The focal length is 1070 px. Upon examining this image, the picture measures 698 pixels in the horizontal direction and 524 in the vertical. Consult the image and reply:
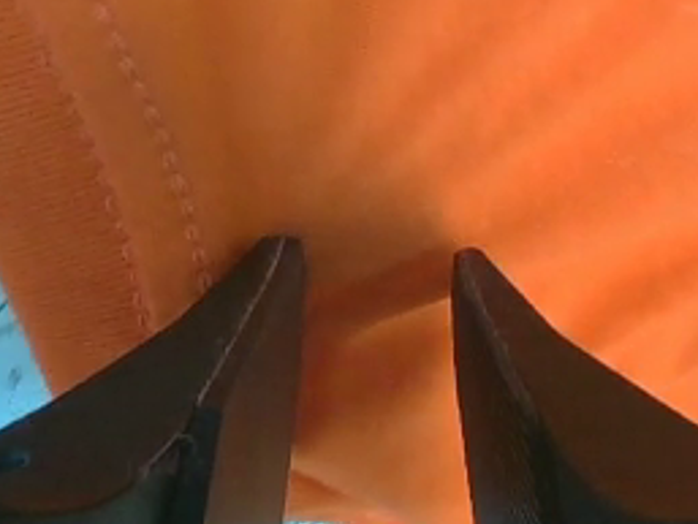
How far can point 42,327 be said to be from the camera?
147 mm

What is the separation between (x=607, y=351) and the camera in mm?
178

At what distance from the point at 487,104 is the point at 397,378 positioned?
4.7 cm

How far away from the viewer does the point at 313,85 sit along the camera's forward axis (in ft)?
0.447

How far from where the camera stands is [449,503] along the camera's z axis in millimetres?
181

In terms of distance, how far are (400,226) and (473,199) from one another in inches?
0.44

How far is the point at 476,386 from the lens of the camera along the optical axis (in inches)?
4.11

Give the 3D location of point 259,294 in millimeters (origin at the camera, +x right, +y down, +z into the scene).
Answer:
(-10, 3, 121)

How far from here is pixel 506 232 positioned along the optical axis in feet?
0.511

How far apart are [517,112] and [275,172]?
3.4 cm

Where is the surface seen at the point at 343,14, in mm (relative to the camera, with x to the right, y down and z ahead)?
(-1, -31, 131)

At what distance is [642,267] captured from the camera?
0.556 ft

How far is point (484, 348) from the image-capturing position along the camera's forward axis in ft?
0.355

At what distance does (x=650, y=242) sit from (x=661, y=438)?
88 mm

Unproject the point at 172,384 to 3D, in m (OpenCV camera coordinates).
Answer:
(-0.015, 0.010, 0.095)

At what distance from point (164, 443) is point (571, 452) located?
30 millimetres

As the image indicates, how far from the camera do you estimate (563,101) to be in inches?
5.70
